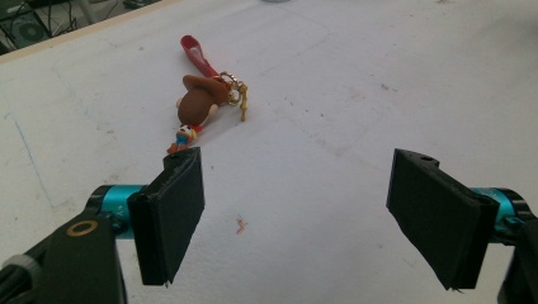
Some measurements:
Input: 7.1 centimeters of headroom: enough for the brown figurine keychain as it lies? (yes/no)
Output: Yes.
